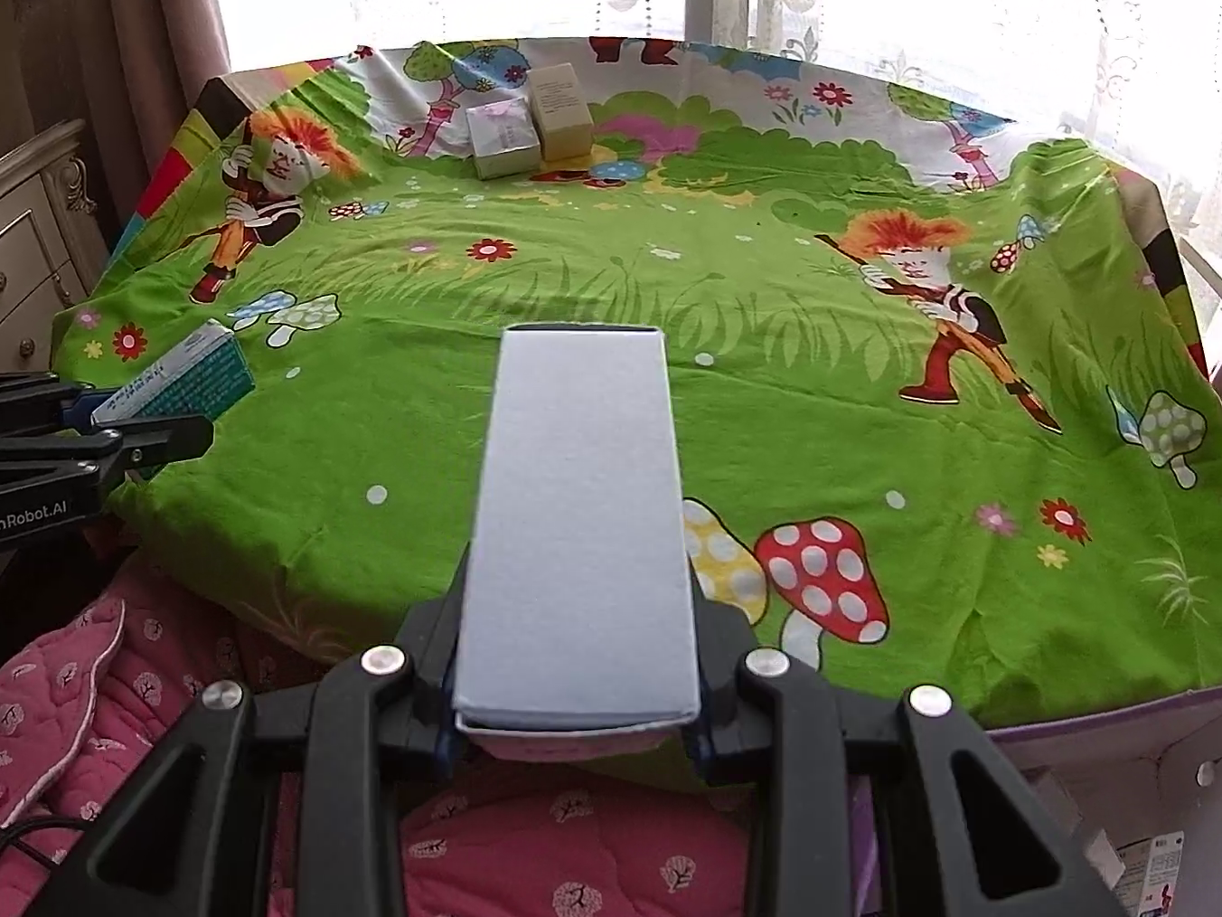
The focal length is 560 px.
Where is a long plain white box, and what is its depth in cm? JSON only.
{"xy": [579, 500], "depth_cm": 9.3}
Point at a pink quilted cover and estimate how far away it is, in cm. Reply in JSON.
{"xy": [570, 871], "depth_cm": 15.8}
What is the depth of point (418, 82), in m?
0.587
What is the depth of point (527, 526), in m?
0.089
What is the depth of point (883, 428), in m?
0.250
